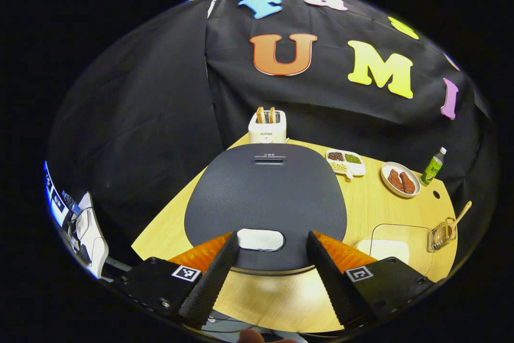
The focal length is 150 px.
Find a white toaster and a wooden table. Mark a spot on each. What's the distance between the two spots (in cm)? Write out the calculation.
White toaster: at (267, 126), depth ~ 41.4 cm
Wooden table: at (378, 205), depth ~ 34.9 cm
Gap across the image ~ 40.2 cm
Depth gap = 41.4 - 34.9 = 6.5 cm
Total distance = sqrt(gap across the image**2 + depth gap**2) = sqrt(40.2**2 + 6.5**2) = 40.7 cm
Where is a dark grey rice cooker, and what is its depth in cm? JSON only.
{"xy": [265, 195], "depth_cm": 19.2}
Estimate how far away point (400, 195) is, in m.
0.360
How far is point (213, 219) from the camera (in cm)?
16.4
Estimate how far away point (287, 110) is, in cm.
65.1
